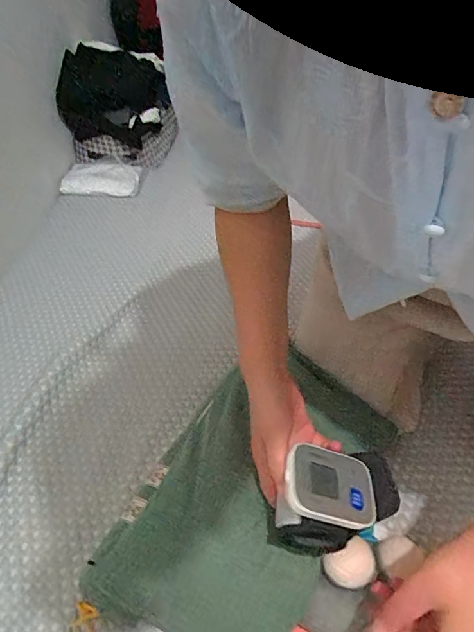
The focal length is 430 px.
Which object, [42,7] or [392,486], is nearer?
[392,486]

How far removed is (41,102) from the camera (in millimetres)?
1205

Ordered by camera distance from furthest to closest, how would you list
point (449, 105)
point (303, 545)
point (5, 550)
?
point (5, 550) > point (303, 545) > point (449, 105)

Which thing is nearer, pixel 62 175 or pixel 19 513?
pixel 19 513

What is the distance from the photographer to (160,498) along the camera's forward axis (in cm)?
47.5

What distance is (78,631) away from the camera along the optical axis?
46.9 cm

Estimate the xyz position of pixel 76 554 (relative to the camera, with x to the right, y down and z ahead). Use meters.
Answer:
(-0.196, 0.291, 0.529)

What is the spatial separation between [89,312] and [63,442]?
0.299 meters

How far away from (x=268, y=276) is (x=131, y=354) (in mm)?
405

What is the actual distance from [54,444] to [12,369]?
0.627 ft

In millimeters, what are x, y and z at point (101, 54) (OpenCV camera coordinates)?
(-449, -866, 1438)

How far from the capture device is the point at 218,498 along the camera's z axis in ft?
1.514

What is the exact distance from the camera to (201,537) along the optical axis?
1.427ft

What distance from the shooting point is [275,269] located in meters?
0.476

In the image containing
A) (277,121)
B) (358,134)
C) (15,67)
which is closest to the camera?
(358,134)

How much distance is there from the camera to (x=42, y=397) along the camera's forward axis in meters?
0.689

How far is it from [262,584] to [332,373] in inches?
11.85

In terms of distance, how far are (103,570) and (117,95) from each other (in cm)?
144.1

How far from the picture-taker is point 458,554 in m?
0.348

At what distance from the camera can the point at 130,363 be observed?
0.773 m

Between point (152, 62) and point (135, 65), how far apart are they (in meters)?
0.061

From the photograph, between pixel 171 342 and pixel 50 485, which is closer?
pixel 50 485

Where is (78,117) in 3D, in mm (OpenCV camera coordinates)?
(-493, -617, 1348)
